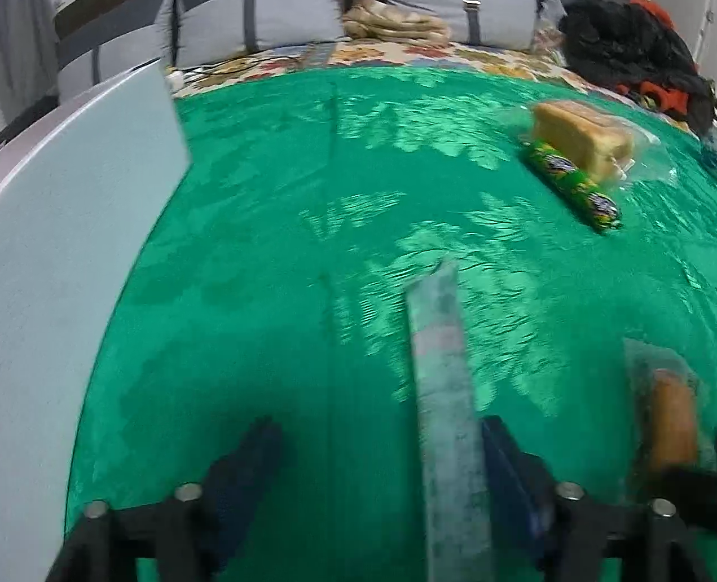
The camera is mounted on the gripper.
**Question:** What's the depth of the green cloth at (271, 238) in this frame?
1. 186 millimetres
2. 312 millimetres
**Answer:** 1. 186 millimetres

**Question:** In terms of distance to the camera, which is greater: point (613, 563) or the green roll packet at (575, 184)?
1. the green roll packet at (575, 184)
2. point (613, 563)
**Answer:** 1. the green roll packet at (575, 184)

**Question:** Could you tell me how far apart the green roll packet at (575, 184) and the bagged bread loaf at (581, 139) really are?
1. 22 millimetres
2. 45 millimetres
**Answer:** 2. 45 millimetres

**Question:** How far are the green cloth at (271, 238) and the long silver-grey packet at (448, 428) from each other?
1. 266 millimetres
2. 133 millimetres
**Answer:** 2. 133 millimetres

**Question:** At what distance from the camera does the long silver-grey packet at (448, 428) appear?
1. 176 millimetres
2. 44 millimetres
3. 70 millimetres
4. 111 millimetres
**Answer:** 4. 111 millimetres

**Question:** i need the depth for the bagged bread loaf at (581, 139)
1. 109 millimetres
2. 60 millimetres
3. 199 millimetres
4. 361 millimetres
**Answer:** 3. 199 millimetres

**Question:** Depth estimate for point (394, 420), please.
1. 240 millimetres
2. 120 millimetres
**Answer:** 2. 120 millimetres

